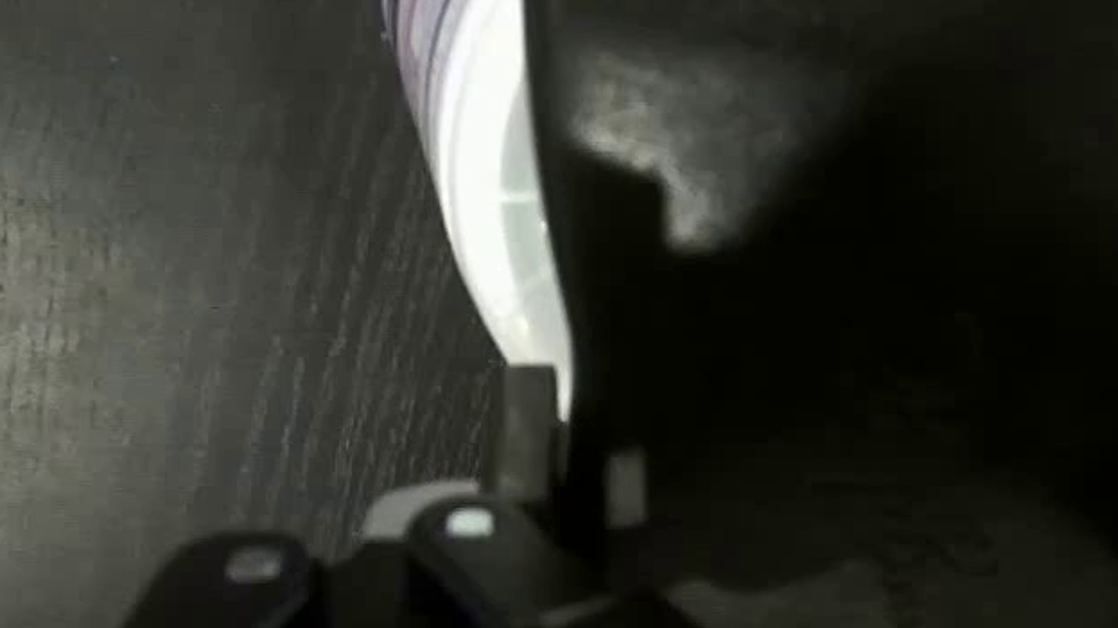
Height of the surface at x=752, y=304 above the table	0.268 m.
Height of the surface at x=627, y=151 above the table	0.265 m.
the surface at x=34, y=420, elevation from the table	0.000 m.
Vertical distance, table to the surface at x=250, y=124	0.000 m.
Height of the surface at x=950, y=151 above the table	0.271 m.
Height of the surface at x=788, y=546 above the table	0.273 m.
